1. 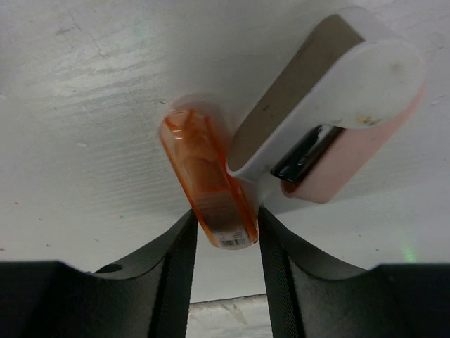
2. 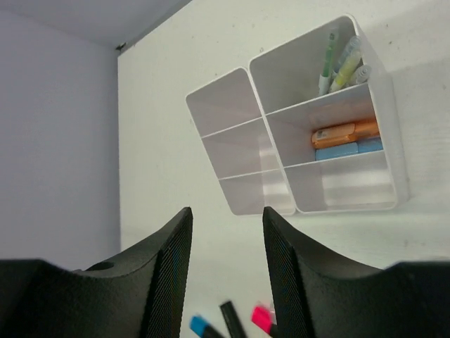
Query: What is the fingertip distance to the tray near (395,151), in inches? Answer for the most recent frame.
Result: 7.0 in
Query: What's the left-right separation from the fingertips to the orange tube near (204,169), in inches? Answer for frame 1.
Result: 0.4 in to the left
